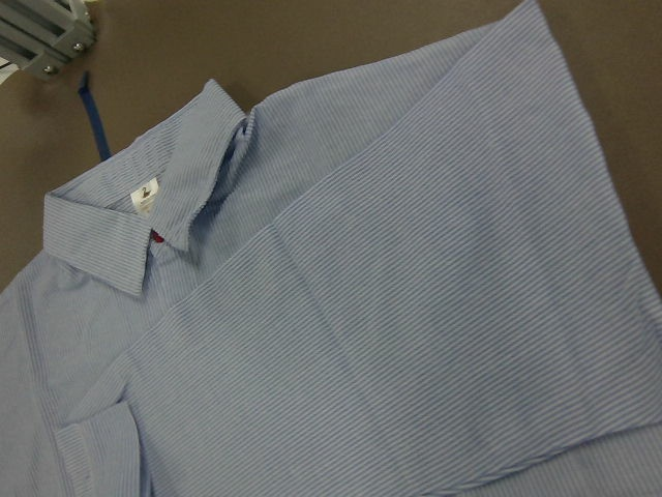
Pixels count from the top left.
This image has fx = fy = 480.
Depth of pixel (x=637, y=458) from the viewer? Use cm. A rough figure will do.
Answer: Maybe 22 cm.
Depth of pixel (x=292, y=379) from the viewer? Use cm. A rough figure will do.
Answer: Maybe 29 cm.
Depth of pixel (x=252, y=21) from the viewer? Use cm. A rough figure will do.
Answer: Maybe 34 cm.
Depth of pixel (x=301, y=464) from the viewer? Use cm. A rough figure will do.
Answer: Maybe 28 cm.
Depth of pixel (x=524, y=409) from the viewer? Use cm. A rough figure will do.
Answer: Maybe 24 cm.
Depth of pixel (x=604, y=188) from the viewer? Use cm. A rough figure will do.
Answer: Maybe 24 cm.
